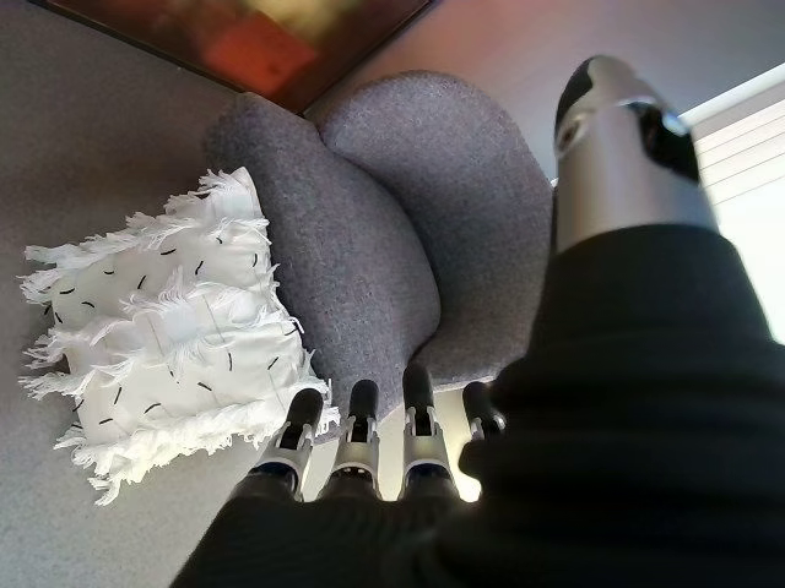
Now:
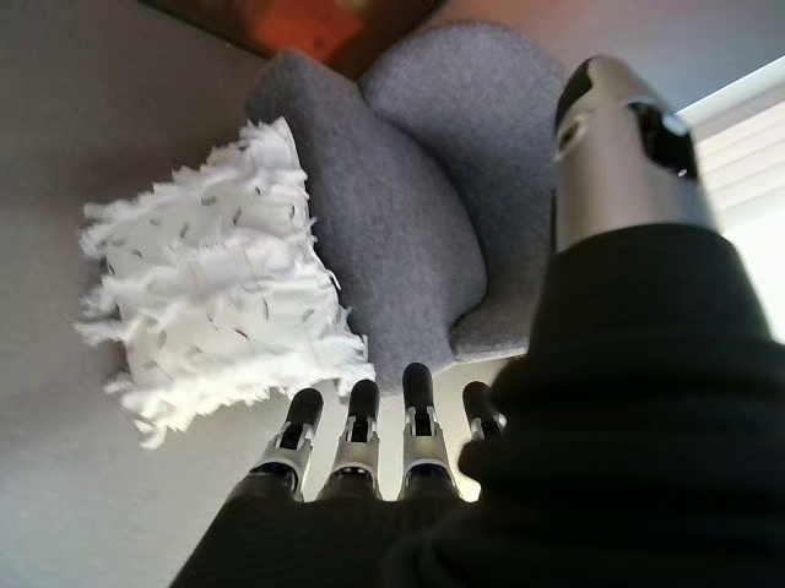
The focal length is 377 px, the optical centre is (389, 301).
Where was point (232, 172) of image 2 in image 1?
[192, 221]
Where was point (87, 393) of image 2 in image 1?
[36, 455]
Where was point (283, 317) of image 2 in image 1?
[248, 367]
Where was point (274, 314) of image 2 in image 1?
[238, 365]
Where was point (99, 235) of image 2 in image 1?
[44, 282]
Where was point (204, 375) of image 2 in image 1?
[163, 428]
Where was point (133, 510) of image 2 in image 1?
[88, 572]
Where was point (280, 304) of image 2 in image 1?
[244, 354]
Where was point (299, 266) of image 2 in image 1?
[263, 315]
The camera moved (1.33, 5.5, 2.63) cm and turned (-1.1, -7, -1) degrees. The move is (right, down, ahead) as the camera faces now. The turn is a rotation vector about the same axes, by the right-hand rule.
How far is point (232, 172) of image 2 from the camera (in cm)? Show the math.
Same point in image 1: (192, 221)
Lens distortion: small
Corrected for the turn = (192, 221) rotated by (1.1, 7, 1) degrees = (248, 215)
Shift in y = 215 - 172 = 43 px
Pixels from centre = 215 - 301 = -86 px
Depth = (focal length * move down - pixels from centre * move ahead) / shift = (377 * 5.5 - (-86) * 2.63) / 43 = (2073.5 - (-226.18)) / 43 = 2299.68 / 43 = 53.5 cm
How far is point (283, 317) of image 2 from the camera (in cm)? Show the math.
Same point in image 1: (248, 367)
Lens distortion: small
Corrected for the turn = (248, 367) rotated by (1.1, 7, 1) degrees = (298, 355)
Shift in y = 355 - 317 = 38 px
Pixels from centre = 355 - 301 = 54 px
Depth = (focal length * move down - pixels from centre * move ahead) / shift = (377 * 5.5 - 54 * 2.63) / 38 = (2073.5 - 142.02) / 38 = 1931.48 / 38 = 50.8 cm
